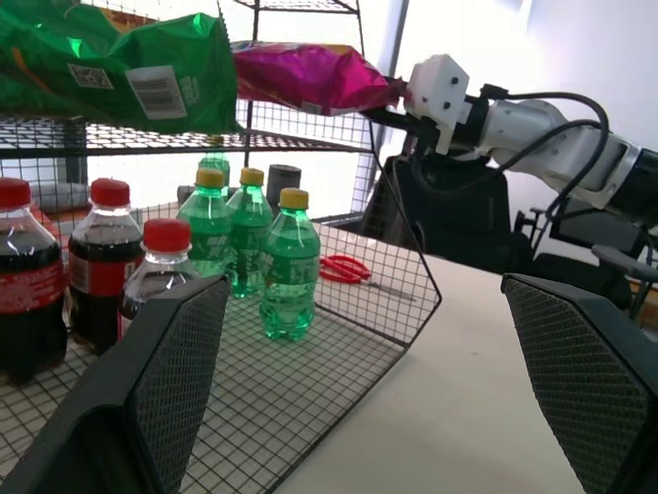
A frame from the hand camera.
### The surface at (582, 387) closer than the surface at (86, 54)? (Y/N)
Y.

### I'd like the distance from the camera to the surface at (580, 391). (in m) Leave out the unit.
0.072

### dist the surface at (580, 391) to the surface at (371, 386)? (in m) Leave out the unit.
0.319

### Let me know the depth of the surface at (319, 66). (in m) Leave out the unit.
0.303

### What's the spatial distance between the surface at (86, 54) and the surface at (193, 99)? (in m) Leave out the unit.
0.052

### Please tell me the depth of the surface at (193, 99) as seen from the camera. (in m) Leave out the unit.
0.215

